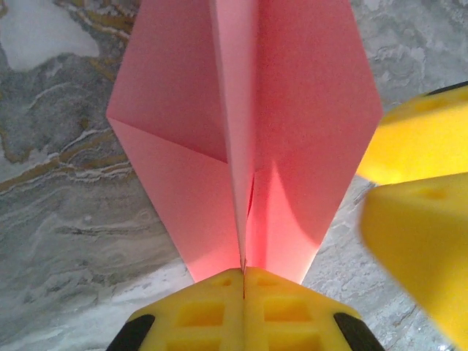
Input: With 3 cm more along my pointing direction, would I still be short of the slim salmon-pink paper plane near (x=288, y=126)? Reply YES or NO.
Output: NO
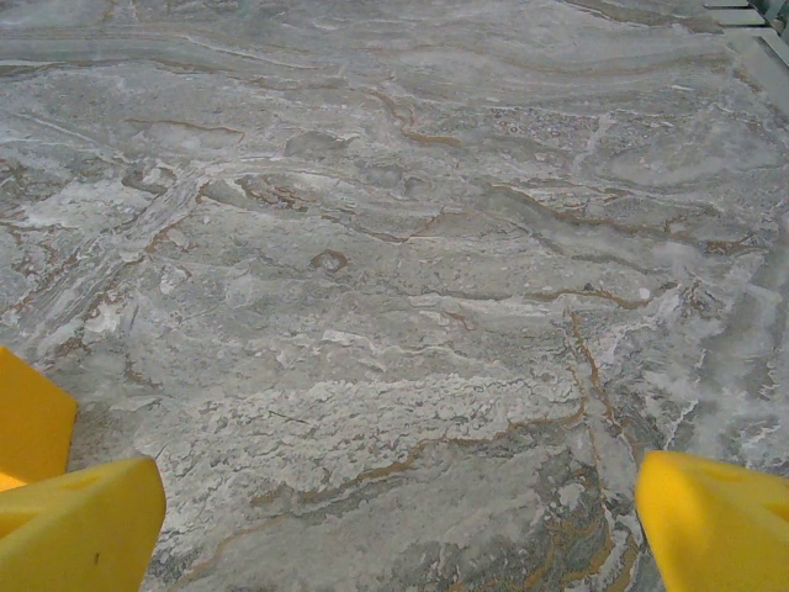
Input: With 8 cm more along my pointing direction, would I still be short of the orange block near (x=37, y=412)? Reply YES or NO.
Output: NO
